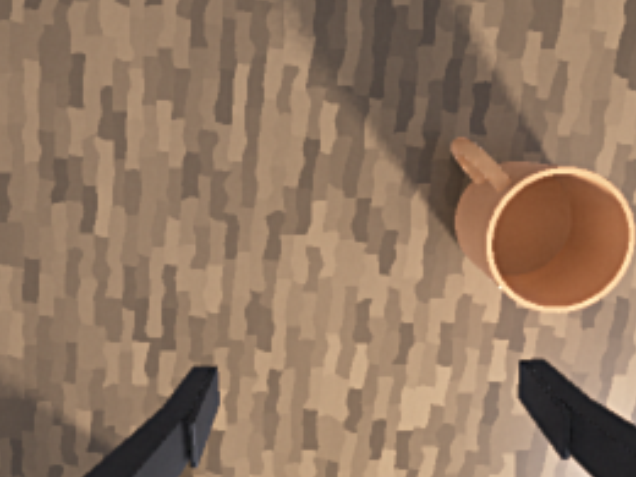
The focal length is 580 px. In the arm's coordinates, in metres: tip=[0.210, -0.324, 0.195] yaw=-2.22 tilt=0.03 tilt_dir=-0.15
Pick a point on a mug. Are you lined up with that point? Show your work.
Mug: pixel (541, 231)
Spot straight below the gripper: (341, 217)
Gap right in the image ~ 0.140 m
Gap up in the image ~ -0.011 m
Image right, in the arm's axes = (cos(yaw), sin(yaw)) = (cos(-2.22), sin(-2.22)) = (-0.605, -0.797)
Image up, in the arm's axes = (-sin(yaw), cos(yaw)) = (0.797, -0.605)
Move = gap right * image right + gap up * image up = 0.140 * (-0.605, -0.797) + (-0.011) * (0.797, -0.605) = (-0.093, -0.105) m
Target = tip + move = (0.210, -0.324) + (-0.093, -0.105) = (0.117, -0.429) m
Length of the move = sqrt((-0.093)**2 + (-0.105)**2) = 0.140 m
Lined up (within 0.02 m)? 0.140 >= 0.02, so no
